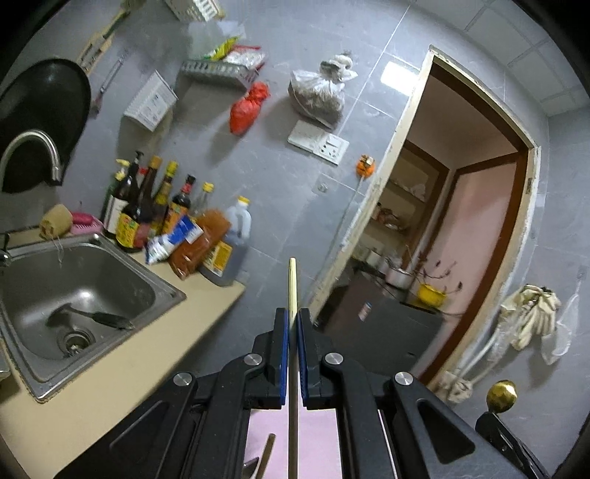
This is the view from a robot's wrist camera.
(1) How far away does the tan bench at x=122, y=376 sit from the point where this was shot, in inches? Tell me briefly.
Solution: Roughly 8.4 in from the viewpoint.
(2) How far away does the spot at pixel x=442, y=332 sit from the point where this was shot, in inches? Tell me briefly.
Solution: Roughly 42.6 in from the viewpoint.
(3) How far away does the spot at pixel x=277, y=110 sit from the point where this was shot, in inches? Tell me briefly.
Solution: Roughly 24.3 in from the viewpoint.
(4) How far away does the chopstick at x=292, y=284 sit from the point where this was shot, in inches? Tell me briefly.
Solution: Roughly 5.5 in from the viewpoint.
(5) How far away does the spot at pixel x=158, y=178 sit from the point where this was shot, in inches? Tell me briefly.
Solution: Roughly 25.7 in from the viewpoint.
(6) How far away does the spot at pixel x=420, y=168 sit from the point where this was shot, in inches? Tell me briefly.
Solution: Roughly 72.3 in from the viewpoint.
(7) Compare the spot at pixel x=230, y=186 with the spot at pixel x=384, y=296: which one is closer to the camera? Tell me briefly.
Solution: The spot at pixel x=230, y=186 is in front.
(8) how far away is the spot at pixel x=247, y=225 from the camera in this shot
Give it in inches. Tell me briefly.
Solution: It's about 24.3 in away.
